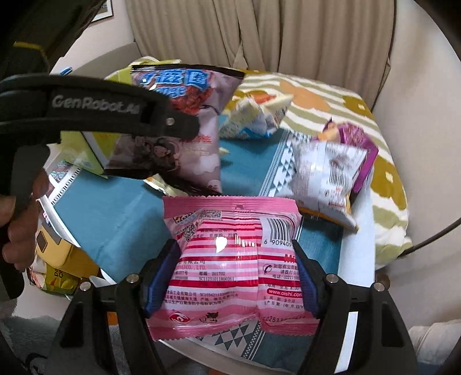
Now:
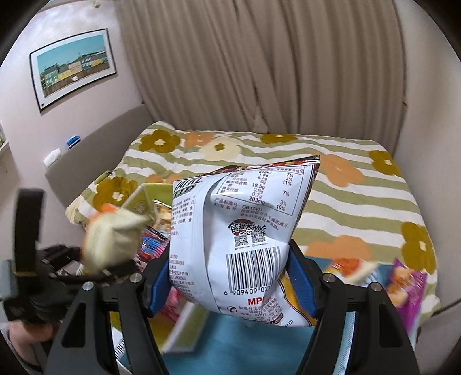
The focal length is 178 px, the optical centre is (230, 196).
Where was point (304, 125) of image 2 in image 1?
[283, 66]
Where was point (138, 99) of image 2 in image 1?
[130, 37]
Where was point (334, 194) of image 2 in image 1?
[294, 111]
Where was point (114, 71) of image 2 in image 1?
[111, 14]
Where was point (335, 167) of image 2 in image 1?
[301, 95]
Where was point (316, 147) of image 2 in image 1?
[287, 79]
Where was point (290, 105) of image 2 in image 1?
[271, 47]
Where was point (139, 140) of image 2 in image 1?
hidden
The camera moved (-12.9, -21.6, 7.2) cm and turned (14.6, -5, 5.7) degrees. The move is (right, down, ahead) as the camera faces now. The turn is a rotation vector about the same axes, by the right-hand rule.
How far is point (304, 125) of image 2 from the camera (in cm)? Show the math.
In image 1: (283, 66)
Lens distortion: too large to triangulate
Depth ≈ 116.8 cm
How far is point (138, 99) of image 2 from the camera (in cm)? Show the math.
In image 1: (130, 37)
Lens distortion: too large to triangulate
Depth ≈ 126.1 cm
